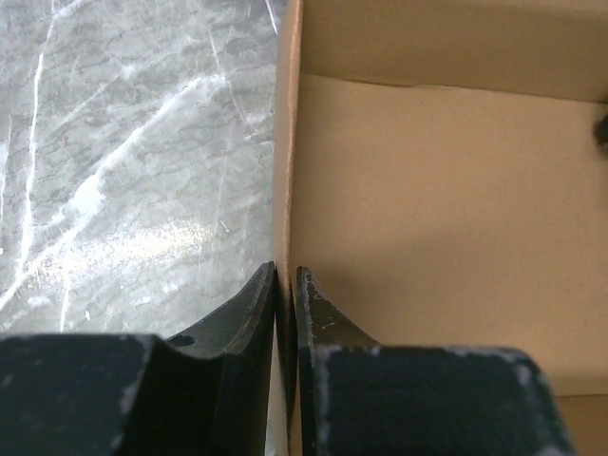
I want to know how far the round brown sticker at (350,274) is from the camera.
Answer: I can't spot any round brown sticker.
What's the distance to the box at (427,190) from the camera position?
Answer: 20.2 cm.
